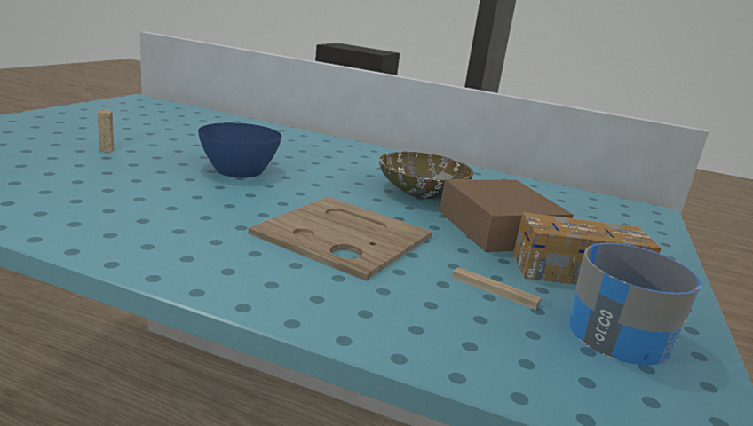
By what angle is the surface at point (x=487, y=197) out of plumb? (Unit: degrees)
90
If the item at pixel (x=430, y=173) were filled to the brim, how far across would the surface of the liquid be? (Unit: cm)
15
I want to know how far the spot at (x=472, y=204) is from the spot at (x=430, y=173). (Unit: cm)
23
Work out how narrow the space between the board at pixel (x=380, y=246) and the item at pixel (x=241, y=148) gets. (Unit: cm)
13
